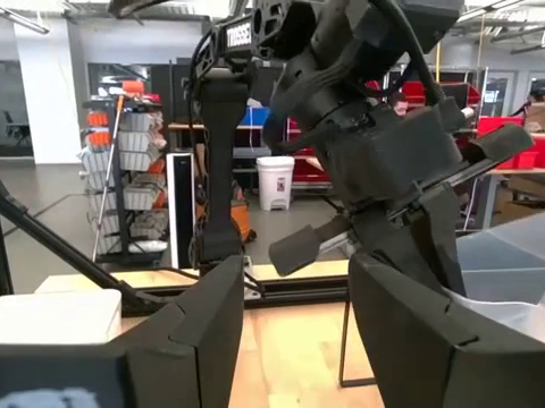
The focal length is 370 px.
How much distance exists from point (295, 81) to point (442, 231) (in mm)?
142

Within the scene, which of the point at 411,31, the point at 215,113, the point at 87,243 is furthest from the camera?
the point at 87,243

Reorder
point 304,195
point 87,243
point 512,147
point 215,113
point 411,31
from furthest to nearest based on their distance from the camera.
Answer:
point 304,195 → point 87,243 → point 215,113 → point 512,147 → point 411,31

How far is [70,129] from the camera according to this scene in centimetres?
483.9

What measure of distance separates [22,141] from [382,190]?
584.8cm

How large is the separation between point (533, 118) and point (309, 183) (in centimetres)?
210.4

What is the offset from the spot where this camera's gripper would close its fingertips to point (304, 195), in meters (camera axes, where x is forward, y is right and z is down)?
(4.311, 0.374, -0.120)

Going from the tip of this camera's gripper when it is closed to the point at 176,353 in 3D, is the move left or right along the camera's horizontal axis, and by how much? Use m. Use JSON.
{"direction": "left", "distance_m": 0.021}

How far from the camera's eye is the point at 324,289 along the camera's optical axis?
0.700 metres

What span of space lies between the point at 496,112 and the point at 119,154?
447.7 cm

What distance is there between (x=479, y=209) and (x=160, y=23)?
4254 mm

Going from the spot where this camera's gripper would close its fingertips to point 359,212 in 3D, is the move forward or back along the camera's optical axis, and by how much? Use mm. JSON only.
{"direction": "forward", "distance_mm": 134}

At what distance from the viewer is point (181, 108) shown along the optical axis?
3.990 meters

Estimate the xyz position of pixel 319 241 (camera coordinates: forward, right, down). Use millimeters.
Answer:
(232, 29, 24)

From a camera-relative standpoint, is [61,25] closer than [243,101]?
No

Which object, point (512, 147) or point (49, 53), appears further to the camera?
point (49, 53)

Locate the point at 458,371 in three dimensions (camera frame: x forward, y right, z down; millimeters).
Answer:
(58, 29, 26)

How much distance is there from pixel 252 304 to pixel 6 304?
380mm

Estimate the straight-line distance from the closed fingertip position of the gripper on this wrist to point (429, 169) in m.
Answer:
0.142

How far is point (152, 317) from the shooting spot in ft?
0.216

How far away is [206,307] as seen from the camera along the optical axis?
0.070 meters

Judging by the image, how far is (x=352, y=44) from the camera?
22.4 cm

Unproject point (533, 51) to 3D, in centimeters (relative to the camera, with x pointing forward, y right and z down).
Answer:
(455.2, 317.6, -186.5)

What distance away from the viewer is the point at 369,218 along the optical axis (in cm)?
23.5

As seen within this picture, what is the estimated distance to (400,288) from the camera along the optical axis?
81 mm

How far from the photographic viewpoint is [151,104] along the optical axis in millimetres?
2827
